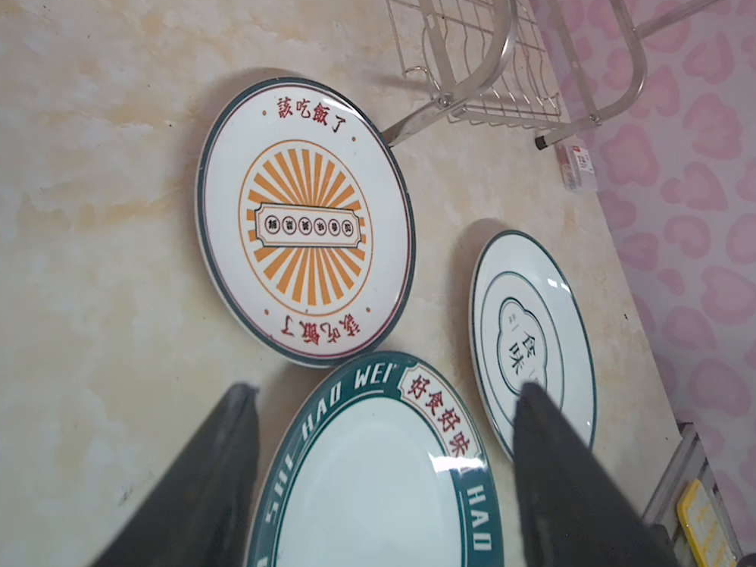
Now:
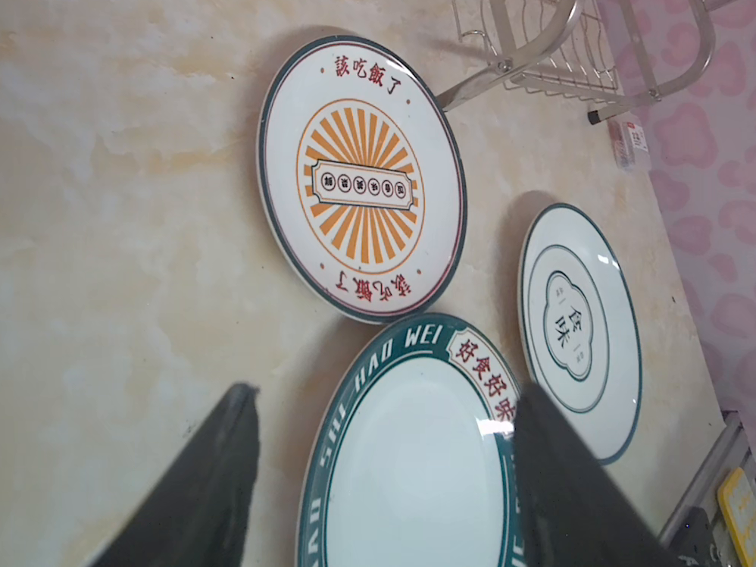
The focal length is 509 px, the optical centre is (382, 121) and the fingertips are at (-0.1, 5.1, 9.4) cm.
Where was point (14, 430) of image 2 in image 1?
out of view
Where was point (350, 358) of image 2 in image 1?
[297, 405]
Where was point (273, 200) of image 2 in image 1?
[214, 248]
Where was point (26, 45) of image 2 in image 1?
out of view
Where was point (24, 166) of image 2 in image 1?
out of view
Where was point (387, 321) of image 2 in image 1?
[335, 364]
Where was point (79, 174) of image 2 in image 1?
[4, 235]
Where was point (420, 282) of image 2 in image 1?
[370, 320]
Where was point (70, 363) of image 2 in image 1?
out of view
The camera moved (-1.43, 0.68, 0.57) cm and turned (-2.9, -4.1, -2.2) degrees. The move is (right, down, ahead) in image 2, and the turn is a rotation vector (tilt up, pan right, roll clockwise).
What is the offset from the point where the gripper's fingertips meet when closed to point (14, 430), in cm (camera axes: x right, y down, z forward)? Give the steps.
In image 1: out of view, so can't triangulate
Estimated depth ≈ 19.6 cm
Right of the camera ≈ -14.2 cm
Down from the camera ≈ 11.1 cm
From the fingertips = (right, down, depth) − fingertips = (-14.2, 11.1, 19.6) − (-0.1, 5.1, 9.4) = (-14.1, 6.0, 10.2) cm
Between the fingers? no
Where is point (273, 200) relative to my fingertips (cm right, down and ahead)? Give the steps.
In image 1: (214, 248)
Lens distortion: small
With the camera's turn undone = (214, 248) rotated by (2.9, 4.1, 2.2) degrees = (251, 213)
Shift in x = 251 − 273 = -22 px
Pixels from centre = 251 − 382 = -131 px
Depth = (focal length × move right − pixels from centre × move ahead) ÷ shift = (509 × (-1.43) − (-131) × 0.57) ÷ (-22) = (-727.87 − (-74.67)) ÷ (-22) = -653.2 ÷ (-22) = 29.7 cm
Right of the camera ≈ -6.4 cm
Down from the camera ≈ 4.3 cm
From the fingertips = (right, down, depth) − fingertips = (-6.4, 4.3, 29.7) − (-0.1, 5.1, 9.4) = (-6.3, -0.8, 20.3) cm
Between the fingers? no
